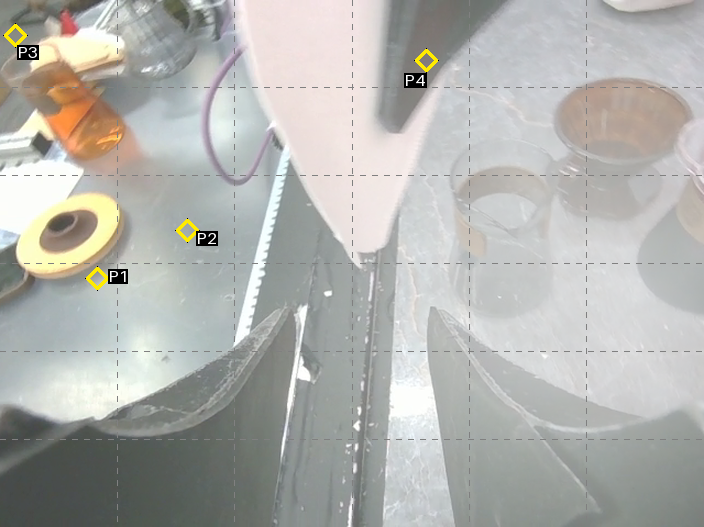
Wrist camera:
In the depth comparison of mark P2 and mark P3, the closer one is mark P2.
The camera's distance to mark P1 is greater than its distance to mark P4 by thirty-nine centimetres.
